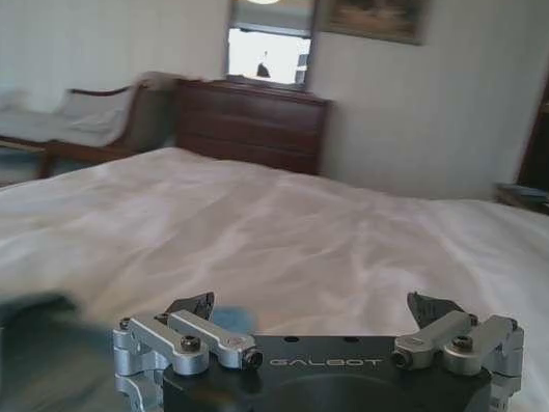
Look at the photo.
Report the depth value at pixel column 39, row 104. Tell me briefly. 388 cm.
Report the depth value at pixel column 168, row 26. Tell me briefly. 348 cm.
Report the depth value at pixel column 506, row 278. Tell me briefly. 72 cm.
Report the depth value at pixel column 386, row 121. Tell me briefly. 335 cm.
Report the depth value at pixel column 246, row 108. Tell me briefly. 304 cm.
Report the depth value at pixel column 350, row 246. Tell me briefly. 92 cm.
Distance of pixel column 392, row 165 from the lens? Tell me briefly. Estimated at 343 cm.
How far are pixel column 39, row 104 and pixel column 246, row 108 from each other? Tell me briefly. Estimated: 217 cm.
